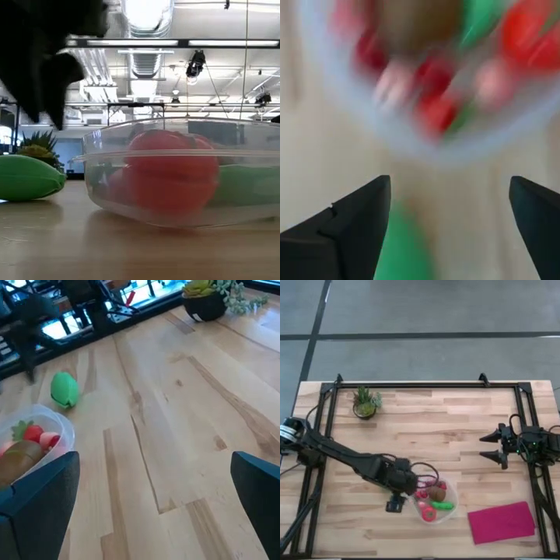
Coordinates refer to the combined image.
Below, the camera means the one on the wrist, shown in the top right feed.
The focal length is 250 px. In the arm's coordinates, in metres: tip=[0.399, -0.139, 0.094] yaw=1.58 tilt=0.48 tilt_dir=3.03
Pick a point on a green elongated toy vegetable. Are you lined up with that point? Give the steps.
Green elongated toy vegetable: at (400, 248)
Going straight down, the gripper lands at: (432, 181)
Error right in the picture ≈ -0.028 m
Error up in the picture ≈ -0.056 m
Picture right, in the arm's axes = (cos(yaw), sin(yaw)) = (cos(1.58), sin(1.58)) = (-0.009, 1.000)
Picture up, in the arm's axes = (-sin(yaw), cos(yaw)) = (-1.000, -0.009)
Move = error right × picture right + error up × picture up = -0.028 × (-0.009, 1.000) + (-0.056) × (-1.000, -0.009) = (0.056, -0.027) m
New position = tip + move = (0.399, -0.139) + (0.056, -0.027) = (0.455, -0.166) m
Distance to move = √(0.056² + (-0.027)²) = 0.062 m
Lined up (within 0.02 m)? 0.062 ≥ 0.02, so no
